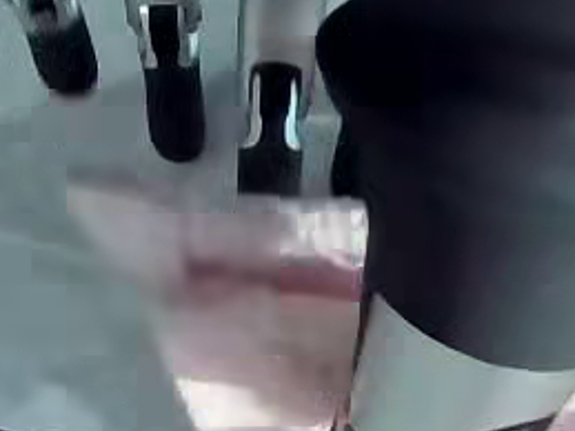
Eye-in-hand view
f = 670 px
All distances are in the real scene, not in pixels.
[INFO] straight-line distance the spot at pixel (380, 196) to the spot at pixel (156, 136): 4 inches
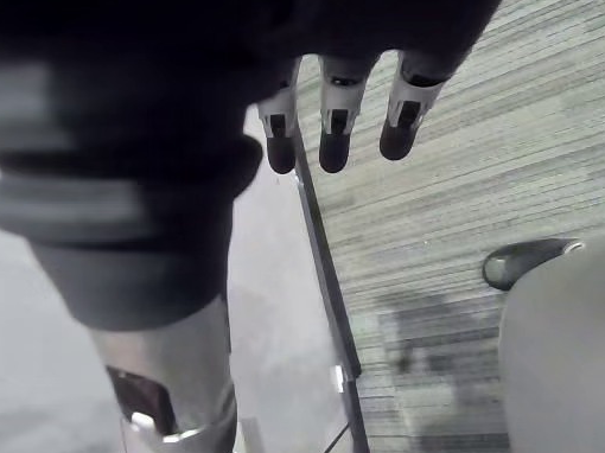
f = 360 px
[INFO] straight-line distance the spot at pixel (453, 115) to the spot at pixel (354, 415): 22 inches
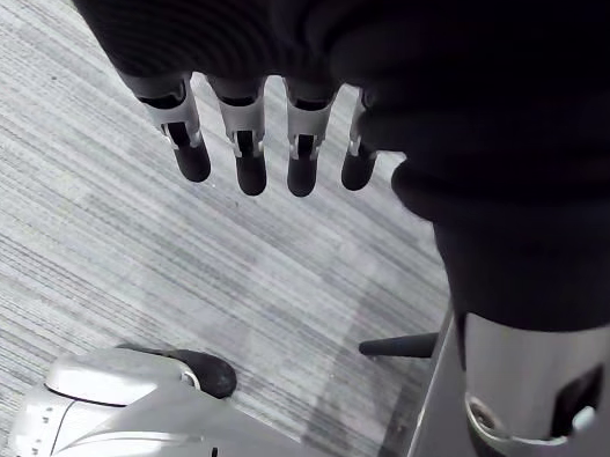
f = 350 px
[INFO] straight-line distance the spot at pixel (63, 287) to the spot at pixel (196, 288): 7 inches
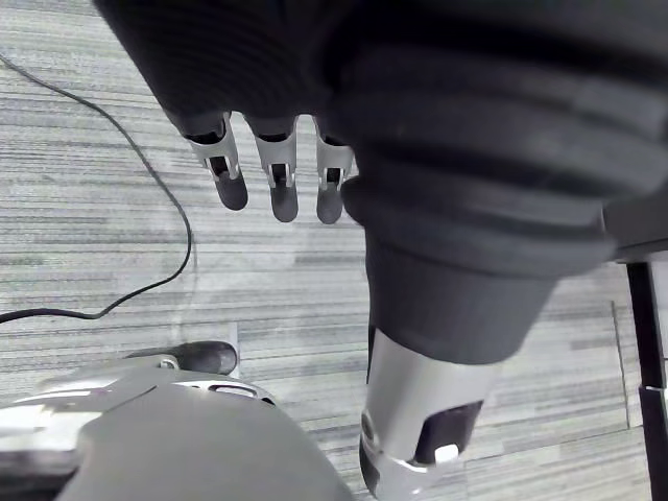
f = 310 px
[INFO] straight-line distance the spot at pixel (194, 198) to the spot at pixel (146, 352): 11 inches
